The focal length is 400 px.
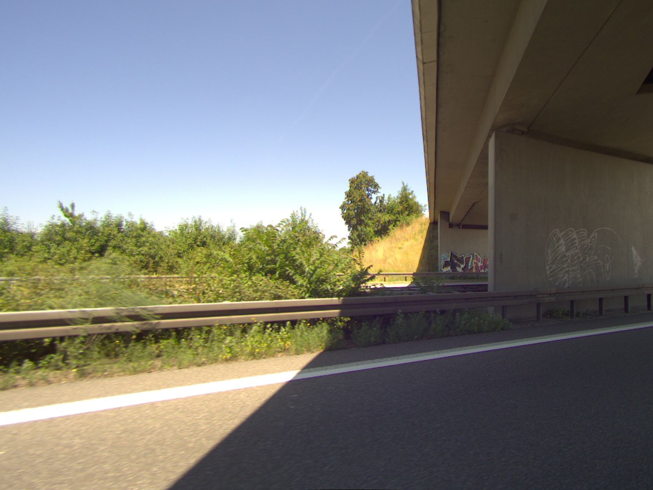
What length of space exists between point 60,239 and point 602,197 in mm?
31694

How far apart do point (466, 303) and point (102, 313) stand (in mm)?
6196

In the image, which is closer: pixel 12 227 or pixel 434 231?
pixel 12 227

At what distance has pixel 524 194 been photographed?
10.1m

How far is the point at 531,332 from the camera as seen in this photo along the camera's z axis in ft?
22.9

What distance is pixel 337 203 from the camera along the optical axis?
53.2 metres

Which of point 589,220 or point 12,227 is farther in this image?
point 12,227

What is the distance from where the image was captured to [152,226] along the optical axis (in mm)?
29593

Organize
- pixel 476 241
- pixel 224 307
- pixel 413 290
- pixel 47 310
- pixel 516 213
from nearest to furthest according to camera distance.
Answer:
pixel 47 310, pixel 224 307, pixel 413 290, pixel 516 213, pixel 476 241

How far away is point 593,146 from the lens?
12.5 meters

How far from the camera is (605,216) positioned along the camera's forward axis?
11.8 m

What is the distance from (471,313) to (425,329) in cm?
172

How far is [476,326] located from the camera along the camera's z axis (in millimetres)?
7359

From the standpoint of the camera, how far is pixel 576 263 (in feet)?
36.2

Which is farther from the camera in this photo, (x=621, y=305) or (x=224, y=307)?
(x=621, y=305)

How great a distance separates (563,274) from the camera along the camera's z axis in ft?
35.6

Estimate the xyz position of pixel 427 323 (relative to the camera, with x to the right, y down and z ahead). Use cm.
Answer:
(184, 137, 721)

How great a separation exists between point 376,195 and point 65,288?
1920 inches

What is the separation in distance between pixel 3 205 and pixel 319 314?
29437 mm

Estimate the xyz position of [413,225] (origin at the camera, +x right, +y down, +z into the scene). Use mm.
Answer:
(10282, -2187, 46720)

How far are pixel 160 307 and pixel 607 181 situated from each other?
42.2ft

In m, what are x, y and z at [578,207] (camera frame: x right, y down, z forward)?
(7.29, -1.05, 11.15)

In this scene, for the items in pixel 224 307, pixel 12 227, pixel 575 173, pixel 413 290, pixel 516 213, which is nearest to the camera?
pixel 224 307
